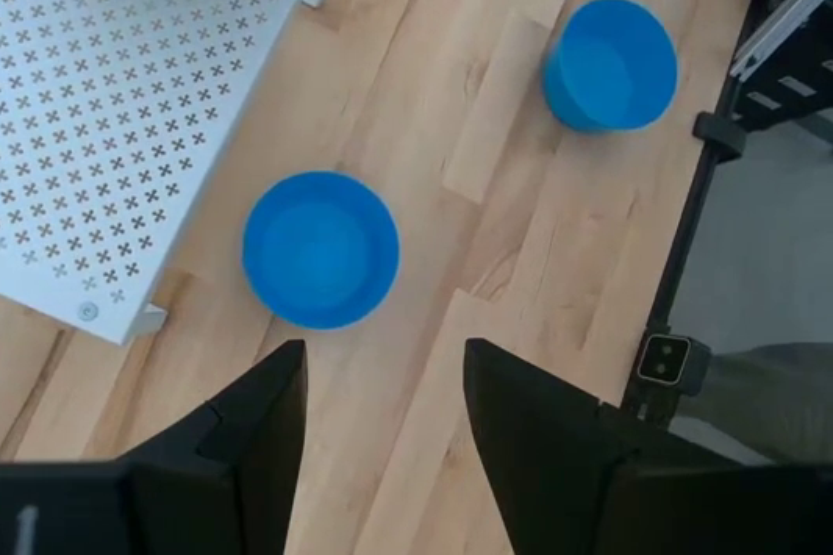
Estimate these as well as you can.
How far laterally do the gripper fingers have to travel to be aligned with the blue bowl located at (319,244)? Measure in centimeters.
3.1 to the left
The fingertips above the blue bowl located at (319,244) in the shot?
no
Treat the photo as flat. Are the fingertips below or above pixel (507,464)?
above
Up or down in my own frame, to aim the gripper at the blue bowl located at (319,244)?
down
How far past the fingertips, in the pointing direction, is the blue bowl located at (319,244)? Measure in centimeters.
31.4
